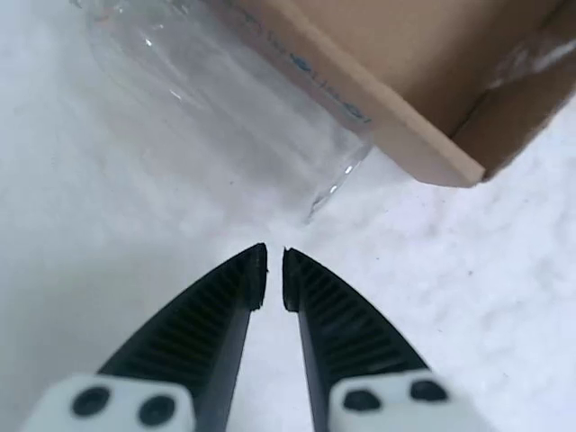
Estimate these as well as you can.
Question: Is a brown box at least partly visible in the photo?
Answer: Yes, it is.

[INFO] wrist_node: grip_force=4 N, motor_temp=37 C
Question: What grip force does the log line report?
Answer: The log line reports a grip force of 4 N.

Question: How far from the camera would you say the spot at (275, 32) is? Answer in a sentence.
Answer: The depth of the spot at (275, 32) is 129 mm.

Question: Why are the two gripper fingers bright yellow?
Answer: The gripper fingers are in fact black, not bright yellow.

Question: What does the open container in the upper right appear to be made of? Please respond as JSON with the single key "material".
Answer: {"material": "cardboard"}

